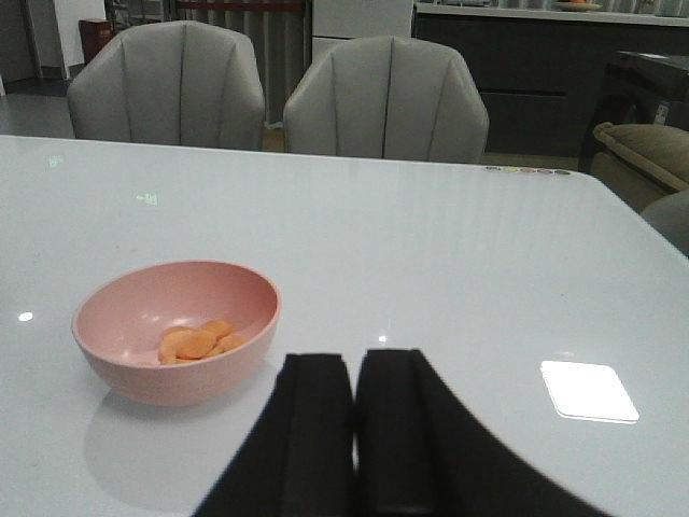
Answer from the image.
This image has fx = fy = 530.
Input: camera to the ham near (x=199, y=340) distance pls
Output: 38.3 cm or so.
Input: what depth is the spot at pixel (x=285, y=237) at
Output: I'd estimate 60.8 cm.
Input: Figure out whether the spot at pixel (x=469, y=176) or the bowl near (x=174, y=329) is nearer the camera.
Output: It looks like the bowl near (x=174, y=329) is nearer.
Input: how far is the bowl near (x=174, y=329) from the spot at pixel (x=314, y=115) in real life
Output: That's roughly 92.4 cm.
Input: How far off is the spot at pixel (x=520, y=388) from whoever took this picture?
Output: Estimated at 39.3 cm.
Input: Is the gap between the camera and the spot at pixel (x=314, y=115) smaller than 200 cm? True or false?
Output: true
